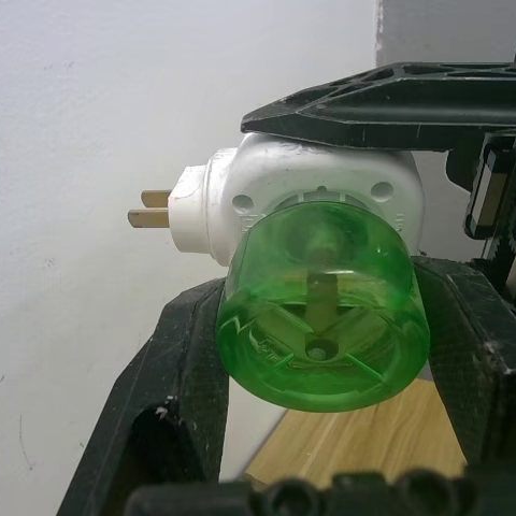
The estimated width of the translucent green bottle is 3.6 cm.
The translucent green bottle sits 7.7 cm from the camera.
